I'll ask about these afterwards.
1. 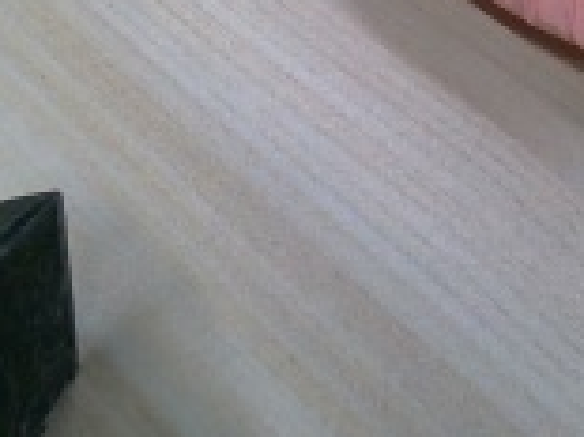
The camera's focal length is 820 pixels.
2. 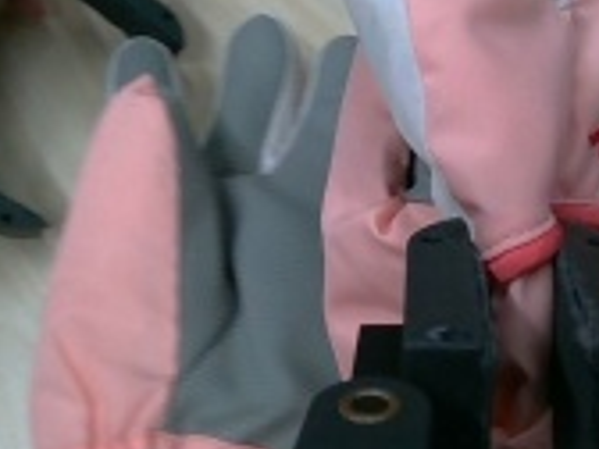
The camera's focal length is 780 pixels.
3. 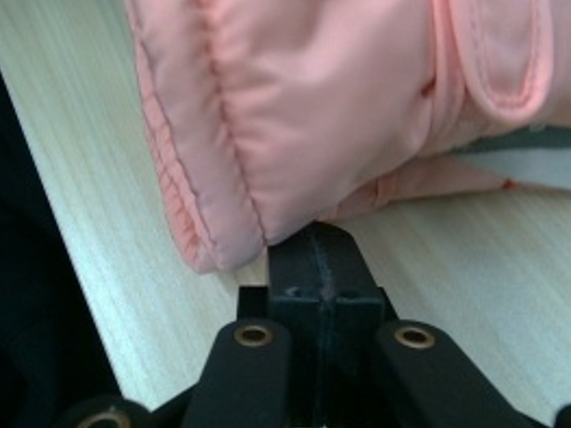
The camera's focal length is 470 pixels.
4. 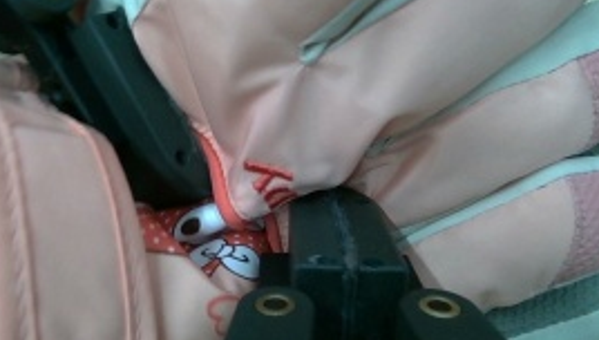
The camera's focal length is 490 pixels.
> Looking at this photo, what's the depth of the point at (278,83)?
3.6 inches.
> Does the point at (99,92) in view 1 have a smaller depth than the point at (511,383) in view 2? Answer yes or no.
No.
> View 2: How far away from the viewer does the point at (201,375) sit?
8.2 inches.
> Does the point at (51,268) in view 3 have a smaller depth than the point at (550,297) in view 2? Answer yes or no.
No.
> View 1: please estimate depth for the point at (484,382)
3.8 inches.
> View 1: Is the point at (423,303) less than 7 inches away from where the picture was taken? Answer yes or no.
Yes.
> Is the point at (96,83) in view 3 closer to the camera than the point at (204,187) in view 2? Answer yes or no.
Yes.
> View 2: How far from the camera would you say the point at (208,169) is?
9.6 inches.
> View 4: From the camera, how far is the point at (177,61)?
3.8 inches.
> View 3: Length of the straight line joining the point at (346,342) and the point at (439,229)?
3.5 inches.
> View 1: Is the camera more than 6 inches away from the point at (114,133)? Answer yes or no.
No.
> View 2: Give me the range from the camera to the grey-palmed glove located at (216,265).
8.6 inches.
